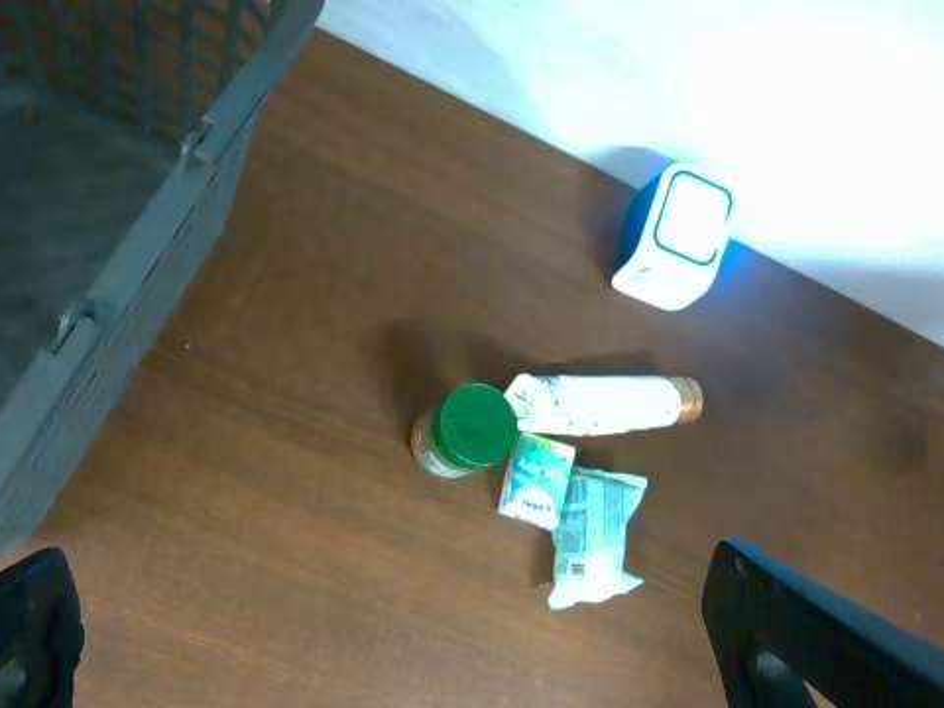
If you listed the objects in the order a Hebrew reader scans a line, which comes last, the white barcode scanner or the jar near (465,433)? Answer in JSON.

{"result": "the jar"}

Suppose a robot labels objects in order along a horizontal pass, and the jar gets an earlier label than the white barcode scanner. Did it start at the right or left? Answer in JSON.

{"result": "left"}

